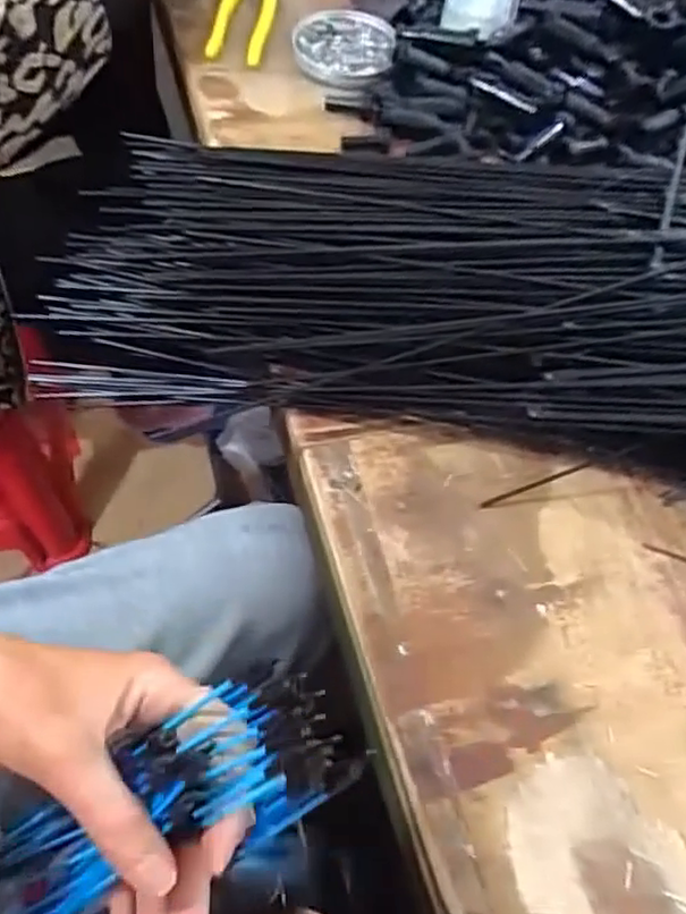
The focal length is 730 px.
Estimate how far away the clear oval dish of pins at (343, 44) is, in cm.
62.9
